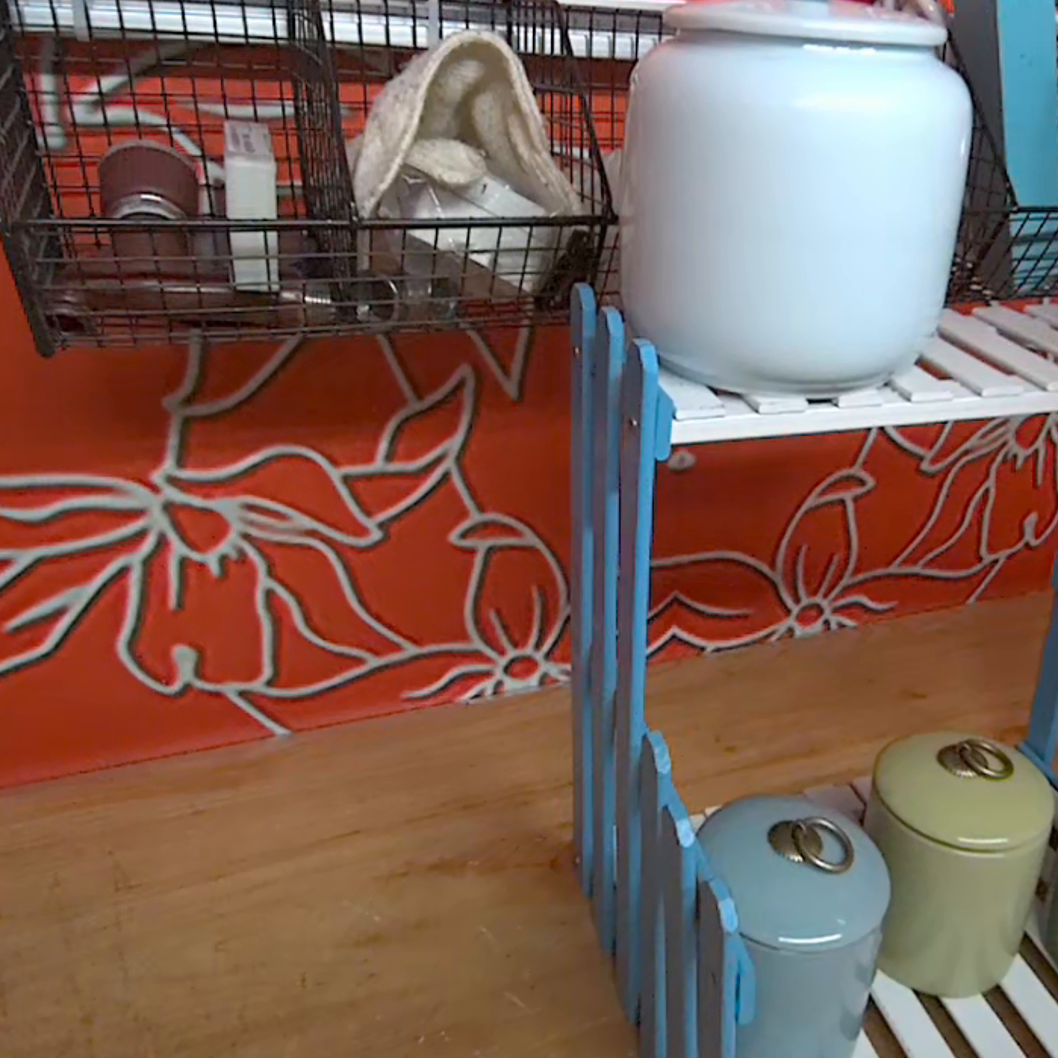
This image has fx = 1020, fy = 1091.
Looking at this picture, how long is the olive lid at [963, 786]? 78mm
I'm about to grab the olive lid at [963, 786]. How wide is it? 49mm
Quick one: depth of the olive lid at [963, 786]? 445mm
